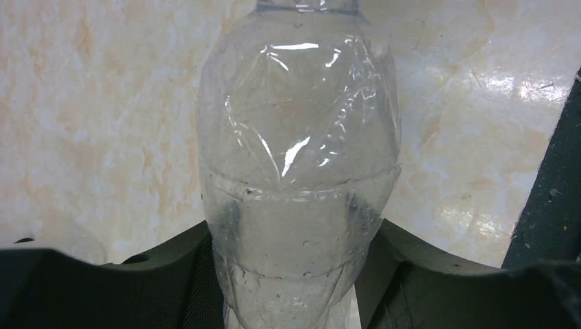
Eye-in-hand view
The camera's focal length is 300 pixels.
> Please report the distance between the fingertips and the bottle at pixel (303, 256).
roughly 2.8 in
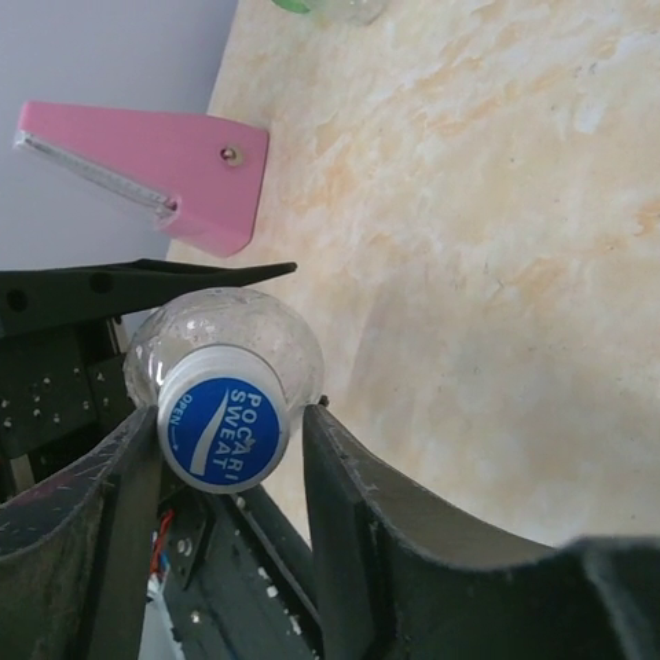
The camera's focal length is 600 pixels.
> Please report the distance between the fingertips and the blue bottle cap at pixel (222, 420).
roughly 0.8 in
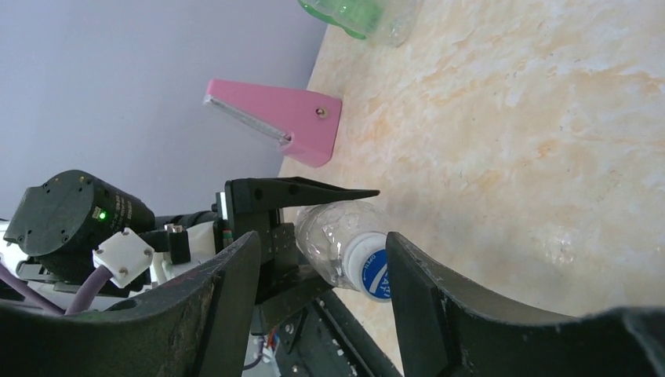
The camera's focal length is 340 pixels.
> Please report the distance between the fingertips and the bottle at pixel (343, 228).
roughly 2.1 in
